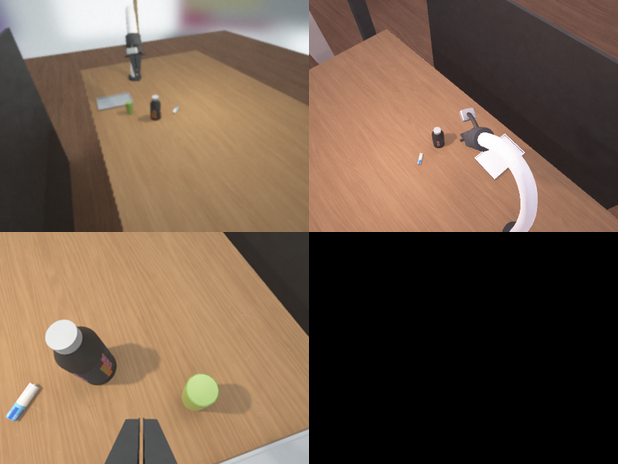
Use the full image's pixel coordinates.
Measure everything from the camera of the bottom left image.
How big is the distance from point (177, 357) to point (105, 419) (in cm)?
12.6

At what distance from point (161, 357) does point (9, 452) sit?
23.0 centimetres

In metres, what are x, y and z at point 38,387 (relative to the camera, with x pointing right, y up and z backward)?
(-0.160, -0.054, -0.286)

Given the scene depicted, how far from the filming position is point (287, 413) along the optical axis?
0.879 ft

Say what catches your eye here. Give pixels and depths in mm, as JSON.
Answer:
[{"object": "cylinder", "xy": [200, 392], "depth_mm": 215}, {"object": "battery", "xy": [23, 402], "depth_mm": 275}, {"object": "bottle", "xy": [81, 352], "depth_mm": 203}]

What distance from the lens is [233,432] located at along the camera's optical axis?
0.863 feet

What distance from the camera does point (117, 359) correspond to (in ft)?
0.991

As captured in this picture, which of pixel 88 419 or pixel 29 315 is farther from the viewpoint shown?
pixel 29 315

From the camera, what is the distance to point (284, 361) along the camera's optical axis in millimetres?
289

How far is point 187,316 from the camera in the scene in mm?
320

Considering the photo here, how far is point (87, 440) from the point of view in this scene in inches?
10.53

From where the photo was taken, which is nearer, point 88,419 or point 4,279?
point 88,419

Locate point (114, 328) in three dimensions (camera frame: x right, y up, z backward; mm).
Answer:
(-62, 31, -320)

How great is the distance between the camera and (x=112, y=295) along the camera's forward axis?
1.114 ft

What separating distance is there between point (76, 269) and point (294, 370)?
370 millimetres

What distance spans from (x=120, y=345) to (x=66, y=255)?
21.3 centimetres

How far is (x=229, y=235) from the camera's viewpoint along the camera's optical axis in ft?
2.906

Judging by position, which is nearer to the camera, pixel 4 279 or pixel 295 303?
pixel 4 279
